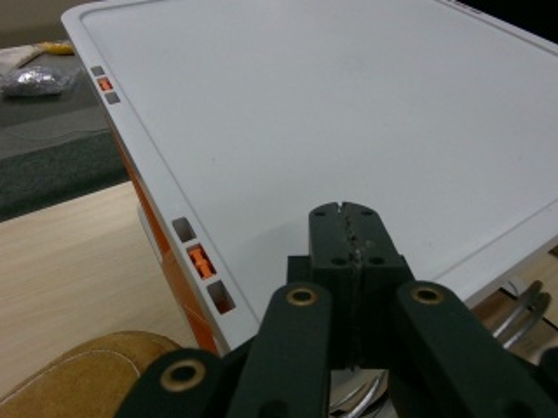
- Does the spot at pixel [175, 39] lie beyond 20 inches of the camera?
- No
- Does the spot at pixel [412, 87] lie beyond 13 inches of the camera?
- No
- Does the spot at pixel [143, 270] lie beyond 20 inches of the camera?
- No
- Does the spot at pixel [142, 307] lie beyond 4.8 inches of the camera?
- Yes
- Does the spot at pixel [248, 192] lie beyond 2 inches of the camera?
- Yes
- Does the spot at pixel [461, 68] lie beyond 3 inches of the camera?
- Yes
